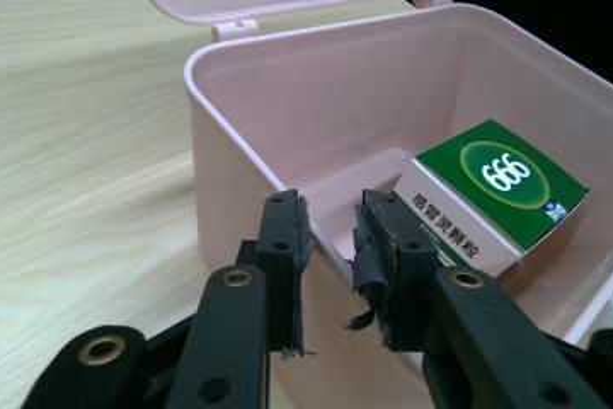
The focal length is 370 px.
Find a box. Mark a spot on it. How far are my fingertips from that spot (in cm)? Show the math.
Where the fingertips would meet: at (331, 229), depth ≈ 11.4 cm
Box: at (489, 193), depth ≈ 20.3 cm
Forward = object depth - fingertip depth = 20.3 - 11.4 = 8.9 cm
Right of the fingertips ≈ 9.5 cm
Down from the fingertips ≈ -1.4 cm
Total distance = √(forward² + right² + down²) = √(8.9² + 9.5² + (-1.4)²) = 13.1 cm
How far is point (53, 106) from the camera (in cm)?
28.8
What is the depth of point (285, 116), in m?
0.211
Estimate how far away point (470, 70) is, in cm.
26.2
